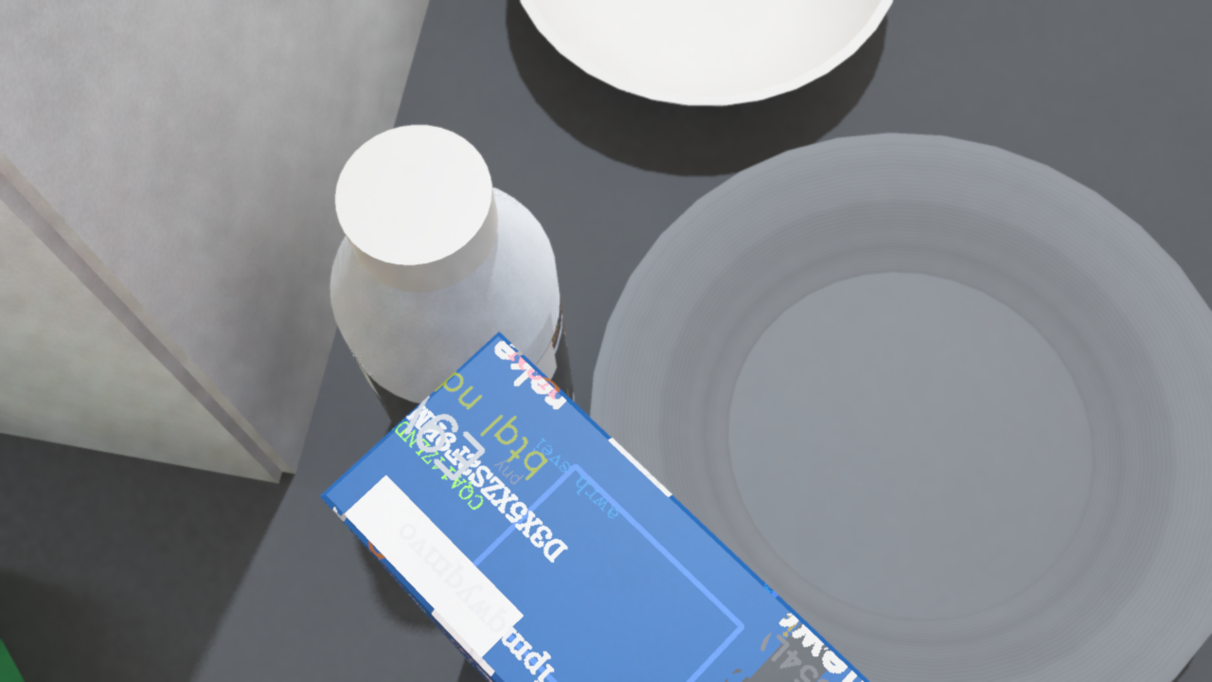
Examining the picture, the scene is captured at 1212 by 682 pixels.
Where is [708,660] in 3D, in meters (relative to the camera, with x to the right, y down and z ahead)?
(0.014, 0.044, 0.181)

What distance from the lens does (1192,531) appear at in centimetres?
34.4

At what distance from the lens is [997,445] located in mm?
364

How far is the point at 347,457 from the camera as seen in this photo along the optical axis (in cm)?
37.2

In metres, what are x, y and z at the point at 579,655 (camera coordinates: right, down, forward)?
(-0.004, 0.043, 0.181)

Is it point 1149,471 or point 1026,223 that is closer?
point 1149,471

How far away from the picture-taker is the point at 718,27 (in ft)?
1.364

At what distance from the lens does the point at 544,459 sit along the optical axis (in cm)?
19.1

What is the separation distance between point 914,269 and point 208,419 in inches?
7.94

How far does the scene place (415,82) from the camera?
16.37 inches

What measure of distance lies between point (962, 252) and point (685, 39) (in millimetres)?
110

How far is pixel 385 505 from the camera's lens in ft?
0.622

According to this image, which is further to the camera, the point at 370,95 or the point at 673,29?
the point at 673,29

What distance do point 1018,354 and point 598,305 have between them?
12.1cm

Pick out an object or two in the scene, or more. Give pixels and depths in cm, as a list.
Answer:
- bottle [438,267]: 24.9 cm

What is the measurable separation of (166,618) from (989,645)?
0.219m

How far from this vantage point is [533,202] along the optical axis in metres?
0.400

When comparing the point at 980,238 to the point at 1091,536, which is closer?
the point at 1091,536
